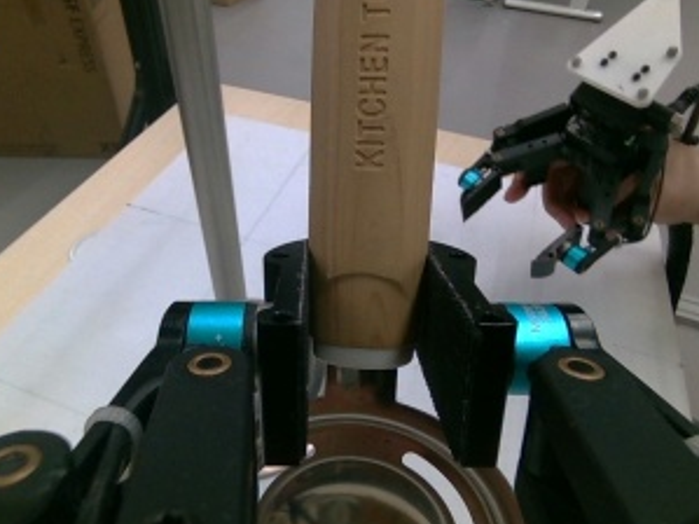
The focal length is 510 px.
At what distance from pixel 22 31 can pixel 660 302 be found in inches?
59.42

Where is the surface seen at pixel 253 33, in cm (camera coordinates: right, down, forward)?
(-42.0, -99.2, 217.5)

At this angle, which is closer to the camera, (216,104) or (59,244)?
(216,104)

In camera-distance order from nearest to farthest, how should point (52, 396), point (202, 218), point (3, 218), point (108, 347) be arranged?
1. point (202, 218)
2. point (52, 396)
3. point (108, 347)
4. point (3, 218)

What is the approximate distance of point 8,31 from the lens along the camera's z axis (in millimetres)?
1247

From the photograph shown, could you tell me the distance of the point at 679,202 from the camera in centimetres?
37.7

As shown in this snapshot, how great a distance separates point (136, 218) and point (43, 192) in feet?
3.850

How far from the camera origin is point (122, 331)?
0.385 meters

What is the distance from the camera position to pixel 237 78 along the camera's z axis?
1.892 metres

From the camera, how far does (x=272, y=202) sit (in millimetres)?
509

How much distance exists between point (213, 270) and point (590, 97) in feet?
0.843

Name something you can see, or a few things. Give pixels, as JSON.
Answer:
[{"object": "wooden handle", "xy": [375, 155]}]

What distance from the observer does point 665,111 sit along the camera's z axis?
305 mm

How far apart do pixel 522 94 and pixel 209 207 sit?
2.049 metres

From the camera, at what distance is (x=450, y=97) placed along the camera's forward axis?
1987 mm

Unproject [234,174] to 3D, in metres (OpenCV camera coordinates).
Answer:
(-0.123, -0.094, 0.536)

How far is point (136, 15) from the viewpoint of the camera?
1229mm

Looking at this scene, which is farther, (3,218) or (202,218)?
(3,218)
